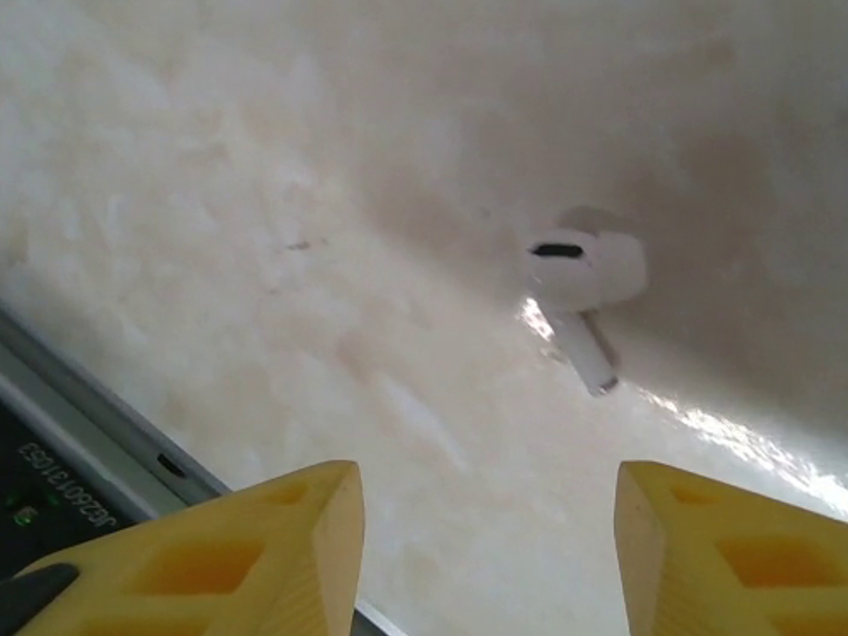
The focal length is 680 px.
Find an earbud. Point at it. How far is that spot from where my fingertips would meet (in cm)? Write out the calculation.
Where the fingertips would meet: pixel (490, 493), depth ≈ 9.3 cm
Earbud: pixel (583, 274), depth ≈ 13.1 cm
Ahead = object depth − fingertip depth = 13.1 − 9.3 = 3.8 cm
Right of the fingertips ≈ 1.8 cm
Down from the fingertips ≈ -2.9 cm
Total distance = √(ahead² + right² + down²) = √(3.8² + 1.8² + (-2.9)²) = 5.1 cm
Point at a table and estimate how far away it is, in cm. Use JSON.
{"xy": [197, 28], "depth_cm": 16.4}
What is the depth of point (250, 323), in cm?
17.2
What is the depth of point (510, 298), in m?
0.138
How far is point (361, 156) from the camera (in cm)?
14.9
